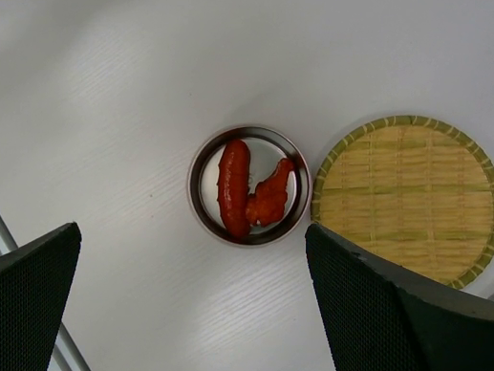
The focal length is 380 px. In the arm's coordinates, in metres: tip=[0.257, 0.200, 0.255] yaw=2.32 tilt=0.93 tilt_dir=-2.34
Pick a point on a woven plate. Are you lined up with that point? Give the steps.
Woven plate: at (408, 188)
Where the gripper would land if it went straight down: (209, 213)
Error right in the image ≈ 0.196 m
Error up in the image ≈ 0.024 m
Image right, in the arm's axes = (cos(yaw), sin(yaw)) = (cos(2.32), sin(2.32)) = (-0.681, 0.732)
Image up, in the arm's axes = (-sin(yaw), cos(yaw)) = (-0.732, -0.681)
Move = error right * image right + error up * image up = 0.196 * (-0.681, 0.732) + 0.024 * (-0.732, -0.681) = (-0.151, 0.127) m
Goal = tip + move = (0.257, 0.200) + (-0.151, 0.127) = (0.106, 0.327) m
Length of the move = sqrt((-0.151)^2 + 0.127^2) = 0.197 m
Lined up (within 0.02 m)? 0.197 >= 0.02, so no
